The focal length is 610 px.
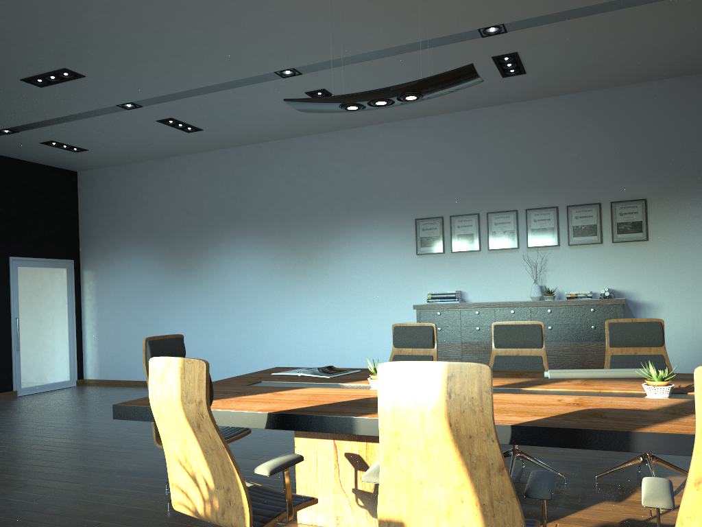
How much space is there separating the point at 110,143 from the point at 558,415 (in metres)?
8.06

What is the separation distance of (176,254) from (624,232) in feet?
21.5

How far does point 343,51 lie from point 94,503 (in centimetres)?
445

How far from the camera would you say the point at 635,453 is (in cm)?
493

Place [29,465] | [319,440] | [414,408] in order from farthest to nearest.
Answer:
[29,465]
[319,440]
[414,408]

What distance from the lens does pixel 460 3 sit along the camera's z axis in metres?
4.95

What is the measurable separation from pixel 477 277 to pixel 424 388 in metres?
5.93

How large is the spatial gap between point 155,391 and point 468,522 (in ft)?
4.59

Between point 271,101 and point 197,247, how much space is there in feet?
10.5

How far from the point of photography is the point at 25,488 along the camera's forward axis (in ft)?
15.0

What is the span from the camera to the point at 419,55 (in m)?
6.01

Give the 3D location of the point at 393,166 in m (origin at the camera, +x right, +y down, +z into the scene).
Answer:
(0.58, -1.70, 8.25)

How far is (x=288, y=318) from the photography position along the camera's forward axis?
29.3 ft

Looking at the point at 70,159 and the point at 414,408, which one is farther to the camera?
the point at 70,159

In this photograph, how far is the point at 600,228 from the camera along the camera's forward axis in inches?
283

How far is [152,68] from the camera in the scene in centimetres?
609

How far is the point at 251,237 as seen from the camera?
9.17 metres

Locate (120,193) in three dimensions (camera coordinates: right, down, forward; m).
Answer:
(-3.87, -1.64, 10.21)

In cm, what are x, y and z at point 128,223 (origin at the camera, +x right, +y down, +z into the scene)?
(-372, -114, 1015)

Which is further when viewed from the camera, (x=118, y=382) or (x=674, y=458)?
(x=118, y=382)

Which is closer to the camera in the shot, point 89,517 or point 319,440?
point 319,440

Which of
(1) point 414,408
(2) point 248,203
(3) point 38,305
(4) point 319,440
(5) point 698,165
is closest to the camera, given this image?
(1) point 414,408

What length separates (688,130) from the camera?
6837 millimetres
